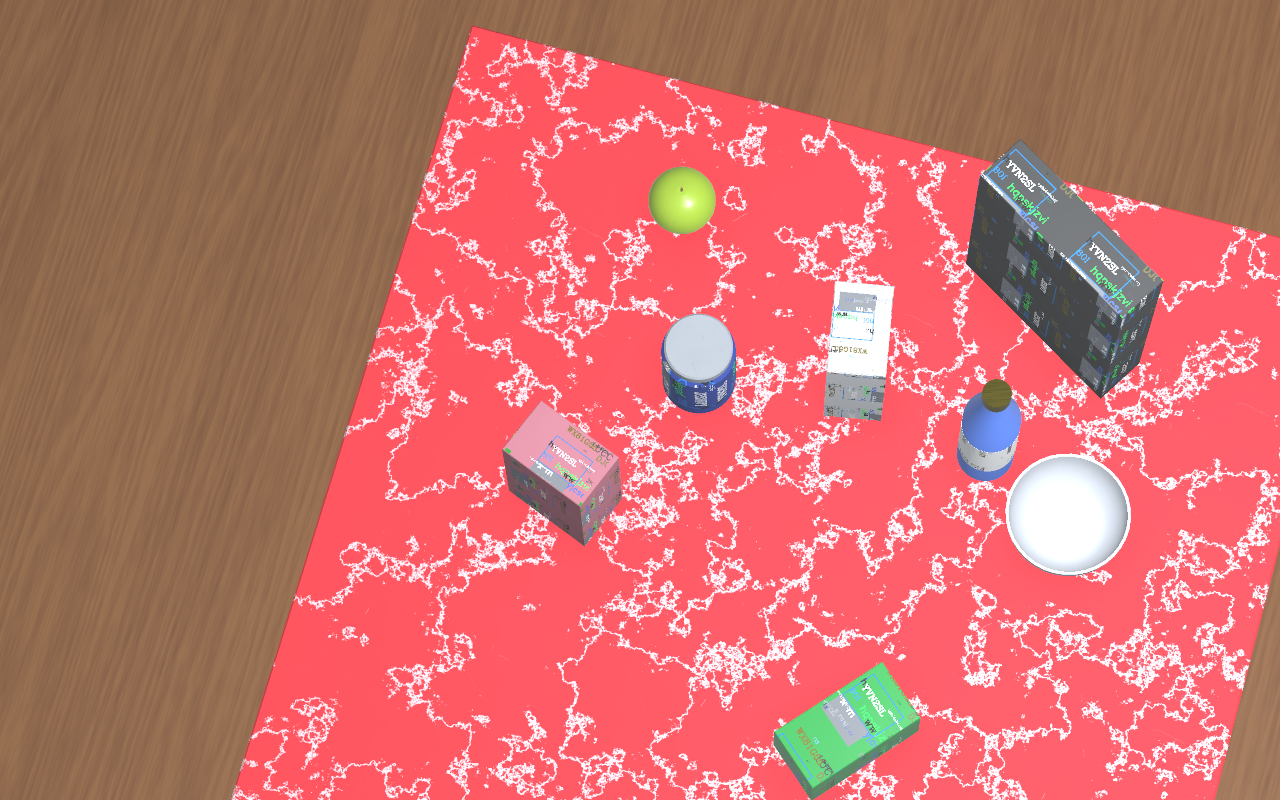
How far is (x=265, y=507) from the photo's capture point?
19.761 ft

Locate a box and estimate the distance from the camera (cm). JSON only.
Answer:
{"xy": [846, 731], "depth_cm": 491.5}

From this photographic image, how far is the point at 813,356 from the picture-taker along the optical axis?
509.4 centimetres

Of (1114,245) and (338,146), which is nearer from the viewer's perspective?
(1114,245)

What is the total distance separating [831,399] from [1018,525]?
23.4 centimetres

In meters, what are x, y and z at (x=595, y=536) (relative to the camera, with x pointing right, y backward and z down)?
(-0.046, -5.045, 0.142)

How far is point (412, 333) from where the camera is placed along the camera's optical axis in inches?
201.11

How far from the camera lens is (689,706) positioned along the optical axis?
4.994 meters

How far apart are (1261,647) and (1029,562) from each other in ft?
3.433

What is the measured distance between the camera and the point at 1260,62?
20.209 ft

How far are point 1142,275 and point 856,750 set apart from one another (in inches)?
22.26

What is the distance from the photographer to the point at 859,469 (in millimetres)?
5059

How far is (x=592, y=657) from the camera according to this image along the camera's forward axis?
500.9cm

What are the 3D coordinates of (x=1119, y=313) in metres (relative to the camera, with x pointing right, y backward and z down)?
(0.476, -4.793, -0.086)

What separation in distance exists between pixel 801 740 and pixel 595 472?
0.345 m

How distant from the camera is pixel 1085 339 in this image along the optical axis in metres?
4.957

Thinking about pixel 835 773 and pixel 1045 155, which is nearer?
pixel 835 773

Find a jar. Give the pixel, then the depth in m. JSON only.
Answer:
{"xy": [698, 363], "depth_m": 4.964}

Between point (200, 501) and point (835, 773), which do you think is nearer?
point (835, 773)
